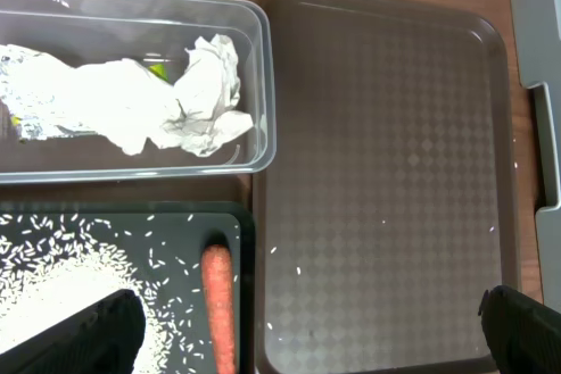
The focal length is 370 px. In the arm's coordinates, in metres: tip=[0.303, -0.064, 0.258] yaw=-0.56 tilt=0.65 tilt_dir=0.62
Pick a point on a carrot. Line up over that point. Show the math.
Carrot: at (217, 257)
Where the gripper would land: (230, 250)
Offset right in the image ≈ -0.011 m
Offset up in the image ≈ -0.005 m
Image right, in the arm's axes = (cos(yaw), sin(yaw)) = (cos(-0.56), sin(-0.56)) = (0.847, -0.531)
Image up, in the arm's axes = (-sin(yaw), cos(yaw)) = (0.531, 0.847)
Move = offset right · image right + offset up · image up = -0.011 · (0.847, -0.531) + (-0.005) · (0.531, 0.847) = (-0.012, 0.002) m
Target = tip + move = (0.303, -0.064) + (-0.012, 0.002) = (0.291, -0.062) m
Length of the move = √((-0.012)² + 0.002²) = 0.012 m
Lined up already (within 0.02 m)? 0.012 < 0.02, so yes
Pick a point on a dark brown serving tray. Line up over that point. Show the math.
Dark brown serving tray: at (387, 208)
Where the gripper would land: (230, 250)
Offset right in the image ≈ 0.165 m
Offset up in the image ≈ 0.043 m
Image right, in the arm's axes = (cos(yaw), sin(yaw)) = (cos(-0.56), sin(-0.56)) = (0.847, -0.531)
Image up, in the arm's axes = (-sin(yaw), cos(yaw)) = (0.531, 0.847)
Move = offset right · image right + offset up · image up = 0.165 · (0.847, -0.531) + 0.043 · (0.531, 0.847) = (0.163, -0.051) m
Target = tip + move = (0.303, -0.064) + (0.163, -0.051) = (0.466, -0.115) m
Length of the move = √(0.163² + (-0.051)²) = 0.171 m
Lined up already (within 0.02 m)? 0.171 ≥ 0.02, so no
